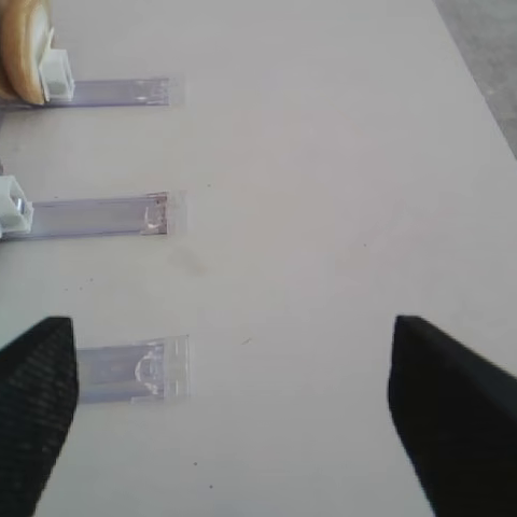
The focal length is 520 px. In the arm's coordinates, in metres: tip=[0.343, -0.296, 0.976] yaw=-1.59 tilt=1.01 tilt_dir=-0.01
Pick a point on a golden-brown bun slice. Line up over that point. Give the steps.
Golden-brown bun slice: at (27, 24)
Where the gripper would land: (236, 499)
Error right in the image ≈ -0.134 m
Error up in the image ≈ 0.268 m
Image right, in the arm's axes = (cos(yaw), sin(yaw)) = (cos(-1.59), sin(-1.59)) = (-0.019, -1.000)
Image up, in the arm's axes = (-sin(yaw), cos(yaw)) = (1.000, -0.019)
Move = error right × image right + error up × image up = -0.134 × (-0.019, -1.000) + 0.268 × (1.000, -0.019) = (0.271, 0.129) m
Goal = tip + move = (0.343, -0.296) + (0.271, 0.129) = (0.614, -0.167) m
Length of the move = √(0.271² + 0.129²) = 0.300 m
Already lined up (within 0.02 m)? 0.300 ≥ 0.02, so no
